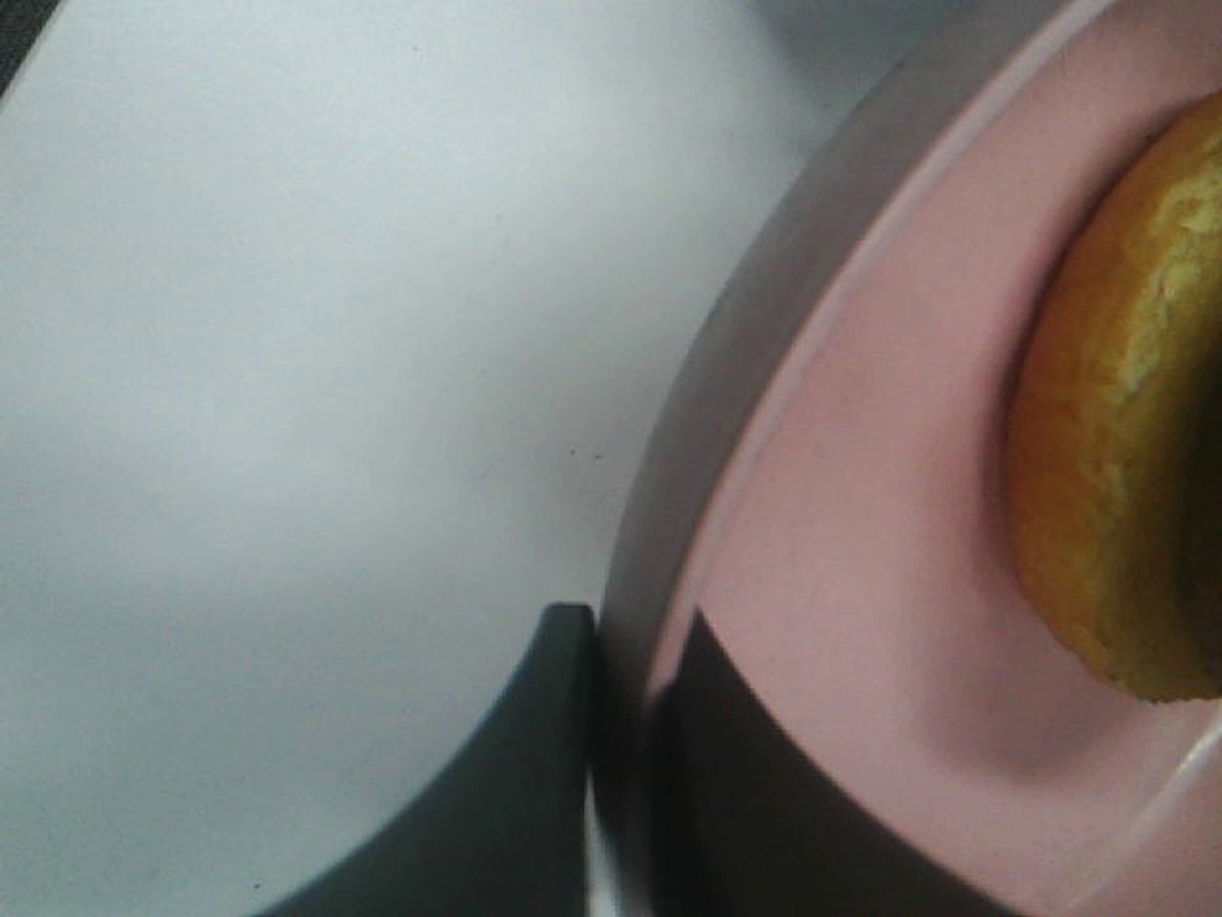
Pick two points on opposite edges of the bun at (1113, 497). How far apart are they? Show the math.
True size ~ 7.2 cm
Opposite edges: (1113, 190), (1113, 682)
Size in pixels = 682 - 190 = 492 px
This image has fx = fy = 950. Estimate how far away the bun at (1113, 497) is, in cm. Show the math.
Depth = focal length * true size / size in pixels = 950 * 7.2 / 492 = 13.9 cm
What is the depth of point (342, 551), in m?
0.207
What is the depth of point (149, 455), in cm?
18.5
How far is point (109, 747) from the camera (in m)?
0.193
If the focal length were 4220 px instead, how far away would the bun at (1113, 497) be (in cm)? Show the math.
Depth = focal length * true size / size in pixels = 4220 * 7.2 / 492 = 61.8 cm
